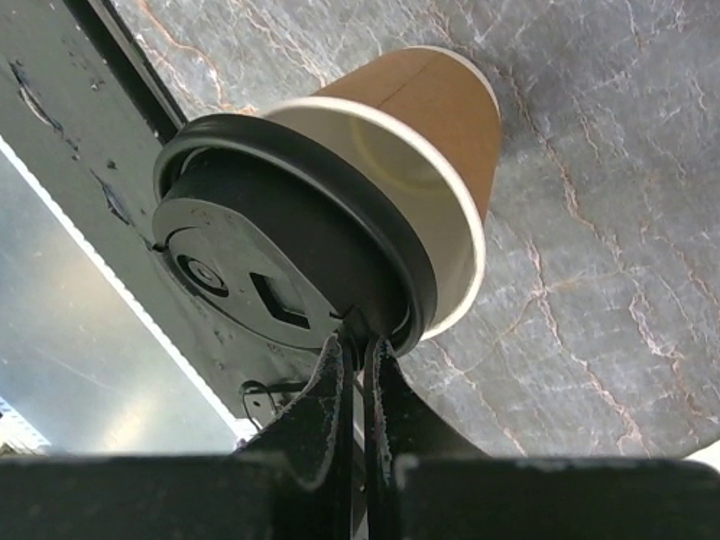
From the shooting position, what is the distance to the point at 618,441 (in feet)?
1.03

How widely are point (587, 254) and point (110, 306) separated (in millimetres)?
342

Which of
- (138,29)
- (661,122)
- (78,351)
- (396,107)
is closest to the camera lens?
(396,107)

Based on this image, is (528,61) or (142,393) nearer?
(528,61)

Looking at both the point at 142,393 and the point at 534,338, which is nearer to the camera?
the point at 534,338

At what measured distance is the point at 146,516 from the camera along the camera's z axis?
0.03 m

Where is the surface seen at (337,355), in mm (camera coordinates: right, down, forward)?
(-5, 19, 127)

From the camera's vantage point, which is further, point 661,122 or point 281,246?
point 661,122

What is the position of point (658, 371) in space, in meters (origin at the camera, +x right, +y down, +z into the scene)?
(0.147, 0.050, 0.274)

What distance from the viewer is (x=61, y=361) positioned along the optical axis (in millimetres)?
522

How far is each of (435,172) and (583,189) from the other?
110mm

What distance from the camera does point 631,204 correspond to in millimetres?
228

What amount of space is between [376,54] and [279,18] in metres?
0.04

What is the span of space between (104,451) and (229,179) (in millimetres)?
592

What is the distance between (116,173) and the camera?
33.3cm

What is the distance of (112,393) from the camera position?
0.52 meters

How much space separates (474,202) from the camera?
0.495ft

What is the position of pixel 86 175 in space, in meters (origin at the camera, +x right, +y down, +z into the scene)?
(-0.165, -0.057, 0.343)

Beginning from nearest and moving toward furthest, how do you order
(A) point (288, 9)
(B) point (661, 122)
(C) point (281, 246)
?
(C) point (281, 246)
(B) point (661, 122)
(A) point (288, 9)

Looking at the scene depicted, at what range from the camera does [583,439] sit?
32.5 centimetres

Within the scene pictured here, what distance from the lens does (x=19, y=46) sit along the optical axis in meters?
0.30

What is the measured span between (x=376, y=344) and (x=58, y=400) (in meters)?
0.56

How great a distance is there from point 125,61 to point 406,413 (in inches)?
10.39
